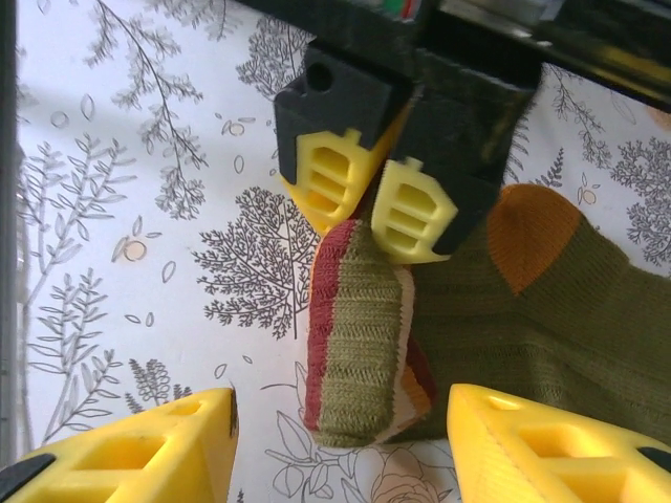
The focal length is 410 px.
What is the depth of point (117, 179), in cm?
15.5
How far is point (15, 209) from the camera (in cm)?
14.4
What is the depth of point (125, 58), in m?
0.17
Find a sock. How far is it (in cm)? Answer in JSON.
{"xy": [369, 383], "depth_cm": 10.9}
